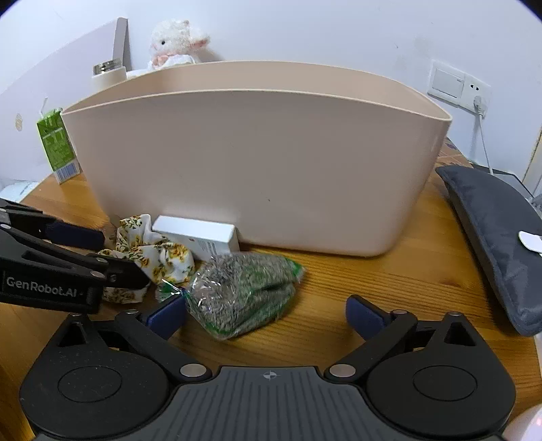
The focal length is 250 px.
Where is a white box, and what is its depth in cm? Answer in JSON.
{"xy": [207, 239], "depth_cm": 16.1}
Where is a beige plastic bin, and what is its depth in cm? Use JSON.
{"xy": [307, 156], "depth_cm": 12.5}
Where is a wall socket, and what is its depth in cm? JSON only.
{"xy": [450, 84], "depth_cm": 38.7}
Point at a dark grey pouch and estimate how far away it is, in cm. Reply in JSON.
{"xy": [477, 207], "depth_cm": 19.5}
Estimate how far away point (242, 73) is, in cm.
26.7
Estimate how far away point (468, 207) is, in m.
0.203
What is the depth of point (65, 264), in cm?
8.6
